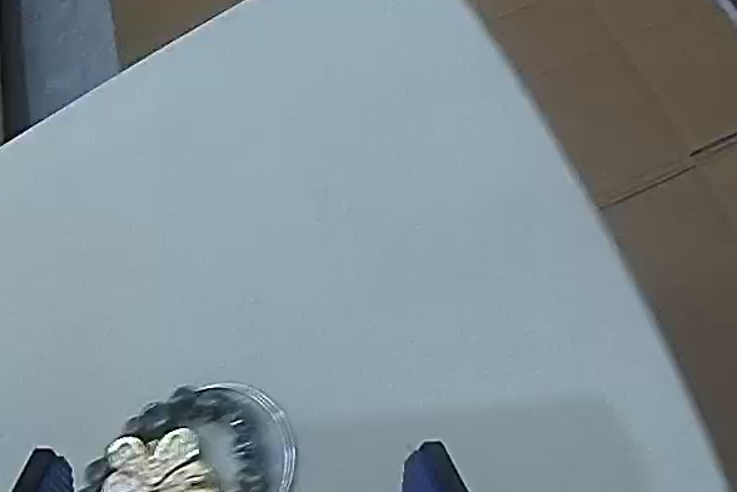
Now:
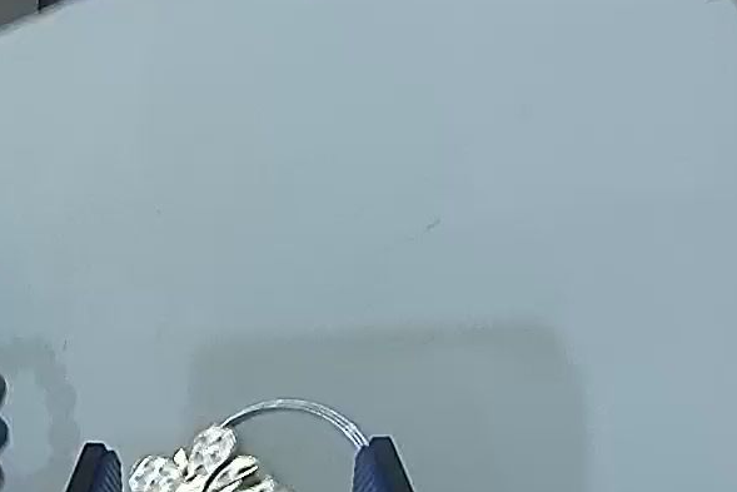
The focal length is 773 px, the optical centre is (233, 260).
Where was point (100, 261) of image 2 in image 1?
[22, 365]
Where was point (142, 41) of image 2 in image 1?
[40, 184]
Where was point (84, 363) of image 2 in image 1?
[17, 446]
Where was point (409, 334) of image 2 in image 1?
[244, 391]
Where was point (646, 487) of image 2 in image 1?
hidden
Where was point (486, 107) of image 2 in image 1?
[294, 198]
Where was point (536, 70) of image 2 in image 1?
[333, 160]
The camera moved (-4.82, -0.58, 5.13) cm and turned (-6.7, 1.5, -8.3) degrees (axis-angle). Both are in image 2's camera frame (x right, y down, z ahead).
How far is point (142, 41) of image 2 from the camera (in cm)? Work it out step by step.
Match in image 1: (40, 184)
Lens distortion: small
Without the rotation = (40, 184) rotated by (6.7, -1.5, 8.3) degrees = (34, 61)
Disparity in x = 34 − 142 = -108 px
Pixels from centre = 34 − 233 = -199 px
Depth = (focal length × move right − pixels from centre × move ahead) / disparity = (773 × (-4.82) − (-199) × 5.13) / (-108) = (-3725.86 − (-1020.87)) / (-108) = -2704.99 / (-108) = 25.0 cm
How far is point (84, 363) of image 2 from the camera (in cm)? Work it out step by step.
Match in image 1: (17, 446)
Lens distortion: too large to triangulate
Estimated depth ≈ 21.2 cm
